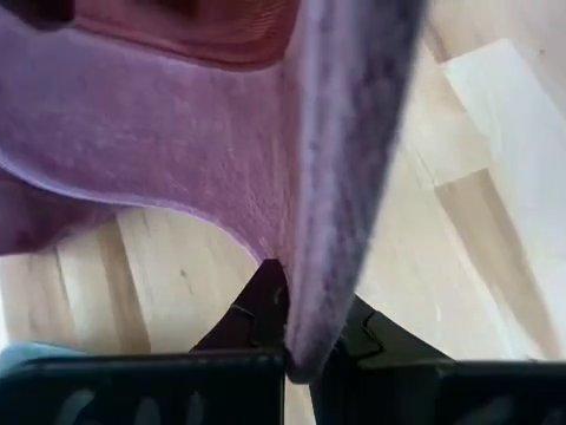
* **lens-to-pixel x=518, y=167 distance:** 230 mm.
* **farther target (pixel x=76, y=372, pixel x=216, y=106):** Pixel x=216, y=106.
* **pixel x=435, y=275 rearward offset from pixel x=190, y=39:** 86 mm.
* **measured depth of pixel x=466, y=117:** 243 mm.
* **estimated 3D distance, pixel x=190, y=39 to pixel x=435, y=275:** 174 mm.
